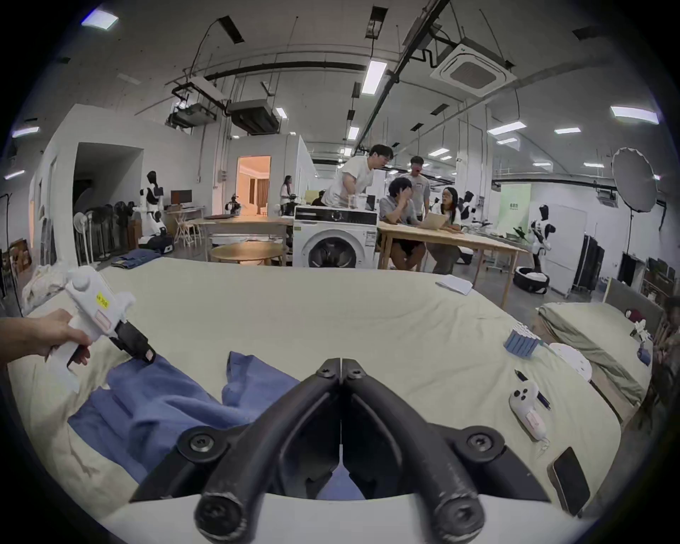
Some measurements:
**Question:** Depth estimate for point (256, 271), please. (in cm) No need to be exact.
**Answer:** ~84 centimetres

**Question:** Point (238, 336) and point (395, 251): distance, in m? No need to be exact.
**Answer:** ~1.86 metres

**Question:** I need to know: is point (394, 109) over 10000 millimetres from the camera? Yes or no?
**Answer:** no

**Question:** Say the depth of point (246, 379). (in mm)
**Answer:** ~289 millimetres

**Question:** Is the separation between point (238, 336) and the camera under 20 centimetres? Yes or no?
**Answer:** no

